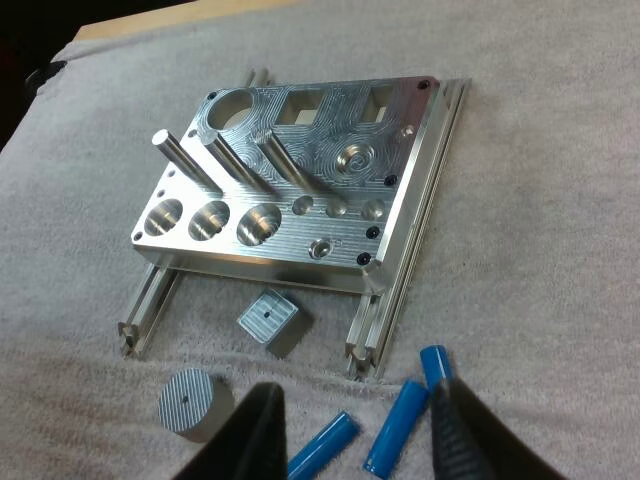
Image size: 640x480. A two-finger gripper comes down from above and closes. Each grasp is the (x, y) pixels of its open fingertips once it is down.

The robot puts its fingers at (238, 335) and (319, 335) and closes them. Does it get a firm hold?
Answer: Yes

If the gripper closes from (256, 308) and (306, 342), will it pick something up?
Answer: Yes

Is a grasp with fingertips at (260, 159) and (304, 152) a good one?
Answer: Yes

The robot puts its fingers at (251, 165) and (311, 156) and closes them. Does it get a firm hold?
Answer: Yes

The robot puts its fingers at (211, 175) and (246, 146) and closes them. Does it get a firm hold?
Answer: Yes

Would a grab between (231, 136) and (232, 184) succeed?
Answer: Yes

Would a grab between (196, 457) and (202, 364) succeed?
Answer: Yes

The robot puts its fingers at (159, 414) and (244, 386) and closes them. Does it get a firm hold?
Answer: Yes

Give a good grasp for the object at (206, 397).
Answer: [[176, 450], [224, 367]]

